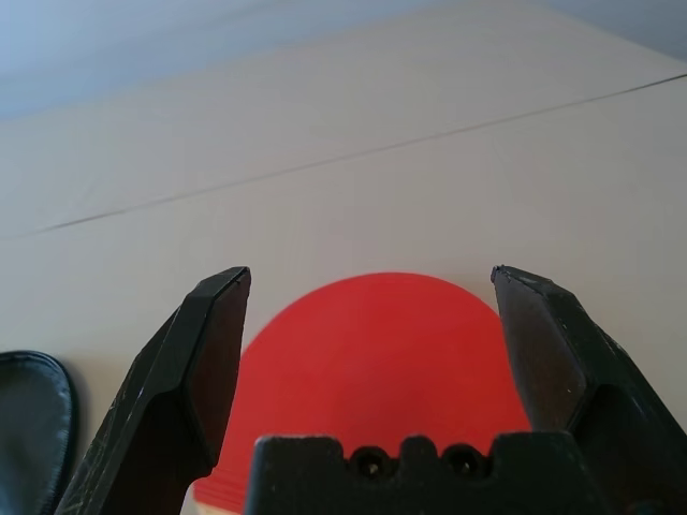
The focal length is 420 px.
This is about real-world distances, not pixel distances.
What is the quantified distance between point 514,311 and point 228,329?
2.89 inches

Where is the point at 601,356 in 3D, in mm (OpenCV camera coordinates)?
(50, 19, 80)

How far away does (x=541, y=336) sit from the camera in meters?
0.096

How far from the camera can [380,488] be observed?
0.186ft

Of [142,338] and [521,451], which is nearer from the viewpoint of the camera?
[521,451]

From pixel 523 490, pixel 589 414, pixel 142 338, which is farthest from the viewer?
pixel 142 338

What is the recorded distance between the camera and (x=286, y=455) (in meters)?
0.062

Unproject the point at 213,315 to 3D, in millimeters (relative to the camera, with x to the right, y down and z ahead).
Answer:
(-27, 13, 93)

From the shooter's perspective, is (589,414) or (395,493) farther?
(589,414)

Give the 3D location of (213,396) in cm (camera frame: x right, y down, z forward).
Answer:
(-2.6, 2.9, 8.9)

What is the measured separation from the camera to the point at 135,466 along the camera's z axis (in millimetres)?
66

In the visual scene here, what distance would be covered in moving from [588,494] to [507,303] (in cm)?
6.5

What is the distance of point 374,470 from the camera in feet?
0.208

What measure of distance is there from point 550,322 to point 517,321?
0.67 inches

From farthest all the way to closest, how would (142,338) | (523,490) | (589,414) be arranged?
1. (142,338)
2. (589,414)
3. (523,490)

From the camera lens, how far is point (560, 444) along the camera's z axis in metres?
0.062

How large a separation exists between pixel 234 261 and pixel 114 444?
224 millimetres

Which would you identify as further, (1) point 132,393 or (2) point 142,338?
(2) point 142,338

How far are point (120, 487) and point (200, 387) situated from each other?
23 millimetres

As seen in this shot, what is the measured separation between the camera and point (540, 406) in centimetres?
9.4

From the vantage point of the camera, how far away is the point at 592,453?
0.080 meters

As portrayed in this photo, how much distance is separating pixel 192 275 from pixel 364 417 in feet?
0.564

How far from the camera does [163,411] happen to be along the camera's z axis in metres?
0.076
